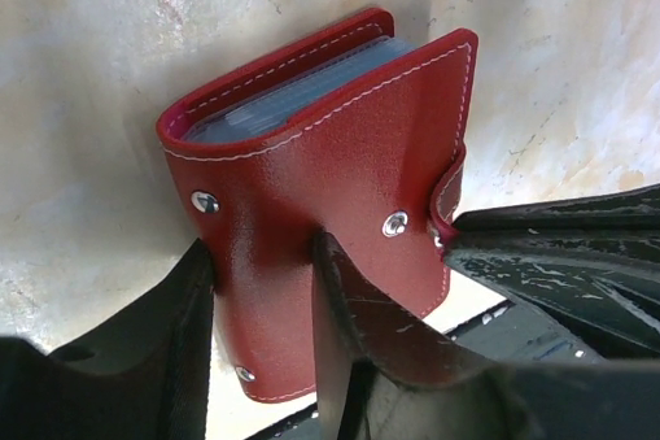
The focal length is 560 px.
Query: left or right for the red leather card holder near (x=358, y=164)
Result: Right.
Query: What forward distance along the approach axis separates the fingertips from the red leather card holder near (x=358, y=164)?
Result: 0.007 metres.
